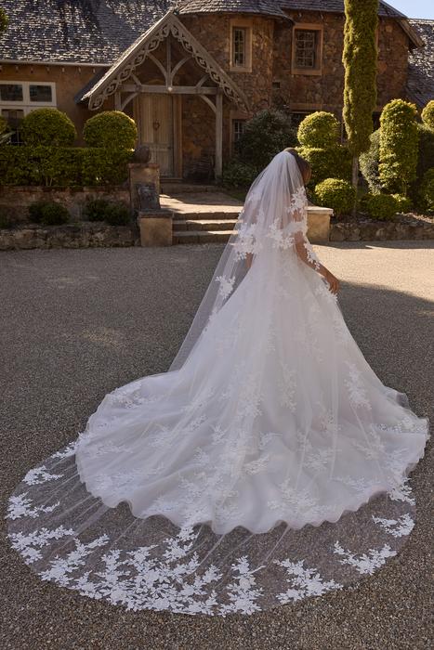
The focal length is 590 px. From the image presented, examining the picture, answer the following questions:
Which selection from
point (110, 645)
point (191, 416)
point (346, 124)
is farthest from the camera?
point (346, 124)

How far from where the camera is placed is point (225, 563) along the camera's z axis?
269 centimetres

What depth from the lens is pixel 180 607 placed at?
2.42 meters

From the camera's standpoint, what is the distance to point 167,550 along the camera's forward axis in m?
2.77

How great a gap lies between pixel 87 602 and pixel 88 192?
34.3ft

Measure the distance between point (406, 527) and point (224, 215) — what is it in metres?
10.2

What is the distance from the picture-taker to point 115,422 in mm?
3885

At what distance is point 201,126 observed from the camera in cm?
1803

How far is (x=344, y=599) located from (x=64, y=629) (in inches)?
45.3

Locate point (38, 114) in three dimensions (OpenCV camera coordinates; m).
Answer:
(-3.61, -4.25, 11.88)

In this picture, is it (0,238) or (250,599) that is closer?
(250,599)

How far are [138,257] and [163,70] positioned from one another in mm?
8358

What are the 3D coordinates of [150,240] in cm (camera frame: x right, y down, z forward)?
(-128, -160, 1120)

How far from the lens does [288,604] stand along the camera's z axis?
8.01 ft

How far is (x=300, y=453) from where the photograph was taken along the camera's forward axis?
3400mm

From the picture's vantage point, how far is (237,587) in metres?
2.53

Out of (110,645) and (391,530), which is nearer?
(110,645)

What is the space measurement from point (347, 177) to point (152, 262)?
20.6 ft

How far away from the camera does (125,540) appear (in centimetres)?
284

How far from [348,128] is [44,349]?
9576 mm

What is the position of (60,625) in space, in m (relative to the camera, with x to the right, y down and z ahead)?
(-0.62, 1.20, 2.34)

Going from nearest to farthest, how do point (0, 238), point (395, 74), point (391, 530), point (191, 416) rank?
point (391, 530) → point (191, 416) → point (0, 238) → point (395, 74)

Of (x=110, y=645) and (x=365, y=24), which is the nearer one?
(x=110, y=645)
